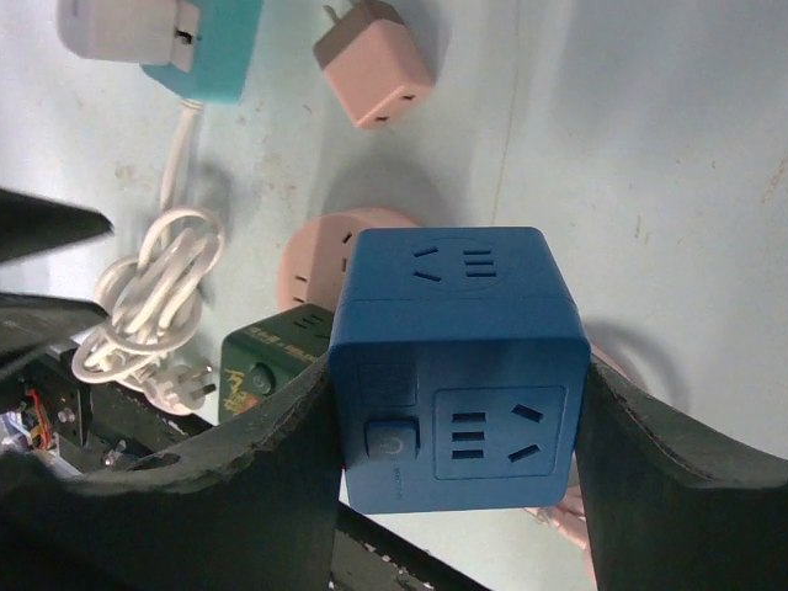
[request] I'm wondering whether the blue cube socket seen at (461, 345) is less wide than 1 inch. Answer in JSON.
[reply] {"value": false}
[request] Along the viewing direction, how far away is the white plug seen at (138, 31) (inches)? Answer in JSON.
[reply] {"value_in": 10.3}
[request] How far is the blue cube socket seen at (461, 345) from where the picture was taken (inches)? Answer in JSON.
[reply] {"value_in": 4.5}
